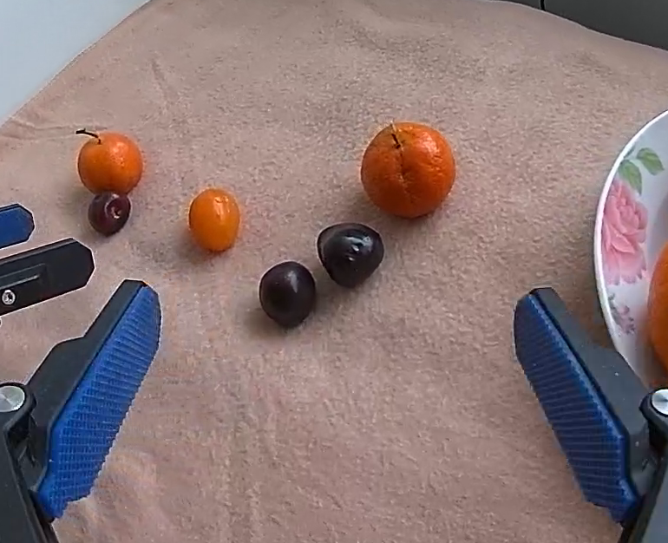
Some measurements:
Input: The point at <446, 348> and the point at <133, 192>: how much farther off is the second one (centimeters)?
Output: I'd say 7.8 cm.
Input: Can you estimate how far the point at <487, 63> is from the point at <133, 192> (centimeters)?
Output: Estimated: 20.8 cm.
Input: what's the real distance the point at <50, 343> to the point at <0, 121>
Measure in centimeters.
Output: The distance is about 20.0 cm.
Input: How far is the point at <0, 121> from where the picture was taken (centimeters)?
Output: Close to 32.5 cm.
